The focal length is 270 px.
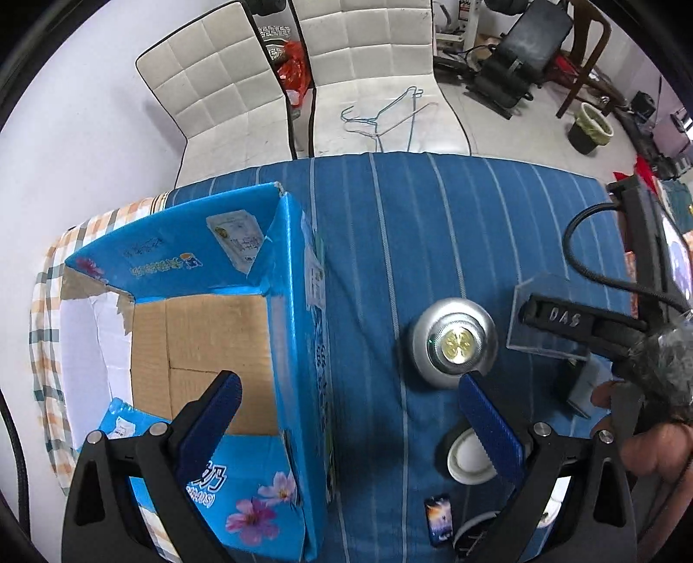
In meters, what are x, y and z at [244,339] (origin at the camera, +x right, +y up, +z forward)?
(-0.100, -0.045, 0.236)

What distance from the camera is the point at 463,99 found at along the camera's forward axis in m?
1.040

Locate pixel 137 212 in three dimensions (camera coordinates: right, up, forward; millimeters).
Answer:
(-319, 121, 292)

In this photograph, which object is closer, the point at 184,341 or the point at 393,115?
the point at 184,341

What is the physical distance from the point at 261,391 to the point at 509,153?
1356mm

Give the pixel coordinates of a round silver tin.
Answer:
[454, 345]

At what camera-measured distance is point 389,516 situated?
7.77 inches

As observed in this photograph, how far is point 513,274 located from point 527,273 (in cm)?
1.8

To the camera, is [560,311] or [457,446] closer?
[560,311]

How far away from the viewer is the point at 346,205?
249 millimetres

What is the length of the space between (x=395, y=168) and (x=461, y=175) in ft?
0.231

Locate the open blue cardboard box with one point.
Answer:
[295, 345]

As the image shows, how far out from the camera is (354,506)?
8.01 inches

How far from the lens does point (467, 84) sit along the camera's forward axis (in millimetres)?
1014

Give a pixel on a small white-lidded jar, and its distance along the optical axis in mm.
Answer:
(469, 462), 187 mm

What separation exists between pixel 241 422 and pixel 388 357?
16.2cm

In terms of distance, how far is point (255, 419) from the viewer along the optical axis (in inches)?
8.89

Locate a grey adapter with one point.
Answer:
(585, 390)

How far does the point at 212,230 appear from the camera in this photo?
0.172 metres

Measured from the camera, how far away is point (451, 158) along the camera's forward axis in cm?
24.5

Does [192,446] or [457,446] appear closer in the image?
[192,446]

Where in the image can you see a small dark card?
(437, 519)
